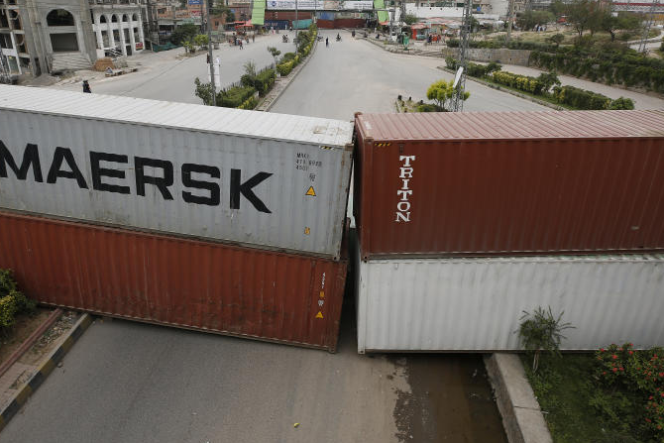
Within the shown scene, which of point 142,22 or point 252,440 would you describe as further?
point 142,22

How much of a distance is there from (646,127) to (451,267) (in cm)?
421

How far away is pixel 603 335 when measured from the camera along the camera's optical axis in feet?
27.9

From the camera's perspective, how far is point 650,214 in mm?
7595

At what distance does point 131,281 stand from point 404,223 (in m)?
5.55

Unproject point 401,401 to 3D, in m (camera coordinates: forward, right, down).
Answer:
(8.05, 1.23, 3.21)

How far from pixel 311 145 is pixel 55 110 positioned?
4.93m

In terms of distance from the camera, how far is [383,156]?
22.8 ft

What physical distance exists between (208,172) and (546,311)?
662 cm

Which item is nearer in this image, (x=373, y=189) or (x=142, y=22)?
(x=373, y=189)

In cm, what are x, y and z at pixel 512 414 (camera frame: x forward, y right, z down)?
(753, 297, 317)

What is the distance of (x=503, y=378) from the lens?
8106 mm

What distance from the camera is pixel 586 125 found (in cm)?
795

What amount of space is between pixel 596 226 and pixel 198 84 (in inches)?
793

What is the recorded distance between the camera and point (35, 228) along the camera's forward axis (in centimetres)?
837

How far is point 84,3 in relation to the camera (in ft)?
139

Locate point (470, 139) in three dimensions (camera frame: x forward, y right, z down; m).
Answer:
(6.93, 2.19, -1.33)

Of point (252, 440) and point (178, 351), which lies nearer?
point (252, 440)

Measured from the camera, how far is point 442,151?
6.94 meters

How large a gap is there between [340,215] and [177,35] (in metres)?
67.6

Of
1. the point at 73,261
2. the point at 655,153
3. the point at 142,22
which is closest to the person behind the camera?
the point at 655,153

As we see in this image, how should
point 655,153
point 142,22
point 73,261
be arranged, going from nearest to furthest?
point 655,153, point 73,261, point 142,22

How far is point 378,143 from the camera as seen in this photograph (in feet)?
22.5
